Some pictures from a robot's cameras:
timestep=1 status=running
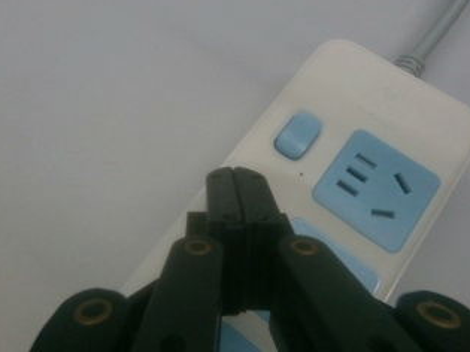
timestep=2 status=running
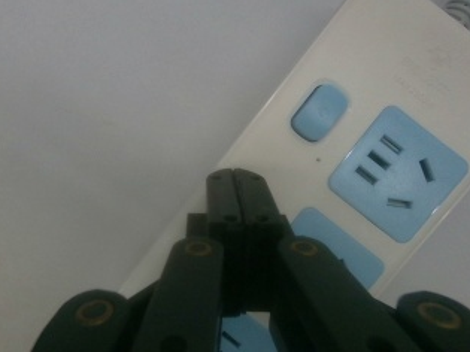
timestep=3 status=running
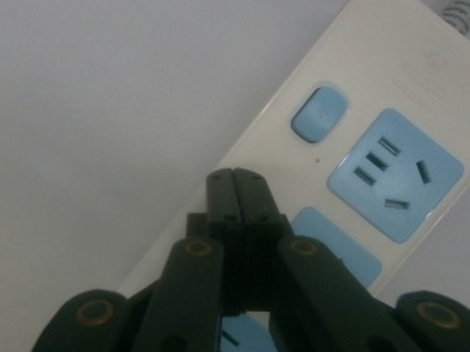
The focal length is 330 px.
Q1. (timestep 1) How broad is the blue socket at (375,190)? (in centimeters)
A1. 3.4 centimetres.

